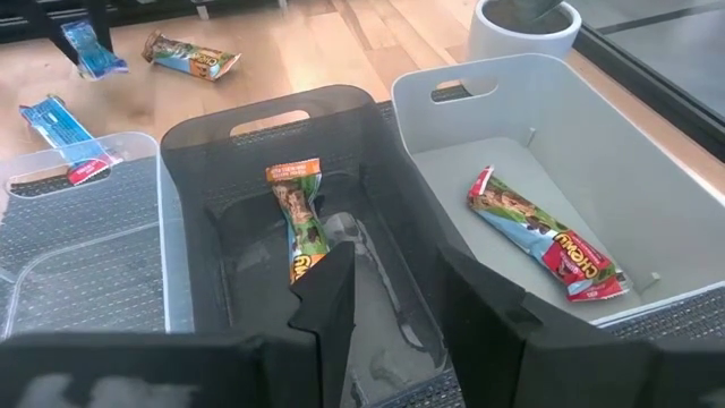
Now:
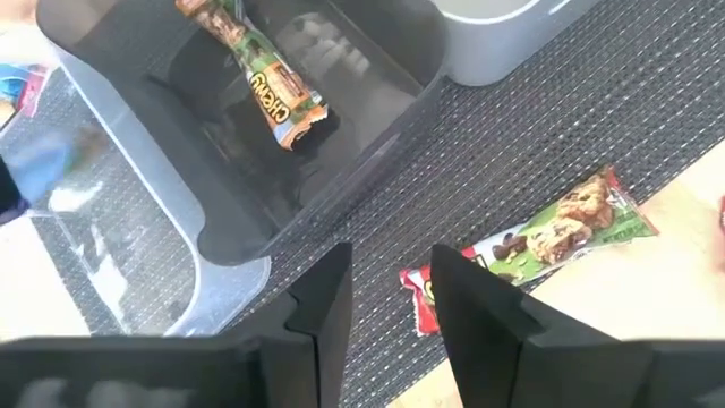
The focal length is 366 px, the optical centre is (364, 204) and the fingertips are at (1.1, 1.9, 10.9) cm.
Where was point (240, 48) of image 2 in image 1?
[301, 228]
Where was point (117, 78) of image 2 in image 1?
[184, 195]
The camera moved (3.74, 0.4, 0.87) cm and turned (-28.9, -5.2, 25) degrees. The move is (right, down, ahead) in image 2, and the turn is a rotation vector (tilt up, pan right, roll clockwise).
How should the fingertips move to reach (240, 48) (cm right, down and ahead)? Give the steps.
In image 1: (301, 228)
Lens distortion: small
Corrected for the turn = (301, 228) rotated by (28.9, 5.2, -25) degrees = (305, 60)
Parallax in x = 305 - 240 = 65 px
Pixels from centre = 305 - 364 = -59 px
Depth = (focal length · move right - pixels from centre · move ahead) / parallax = (366 · 3.74 - (-59) · 0.87) / 65 = (1368.84 - (-51.33)) / 65 = 1420.17 / 65 = 21.8 cm
Right of the camera = (x - centre x) · depth / focal length = (240 - 364) · 21.8 / 366 = -7.4 cm
Down from the camera = (y - centre y) · depth / focal length = (48 - 204) · 21.8 / 366 = -9.3 cm
From the fingertips = (right, down, depth) - fingertips = (-7.4, -9.3, 21.8) - (1.1, 1.9, 10.9) = (-8.5, -11.2, 10.9) cm
Would the fingertips close on that exact spot? no
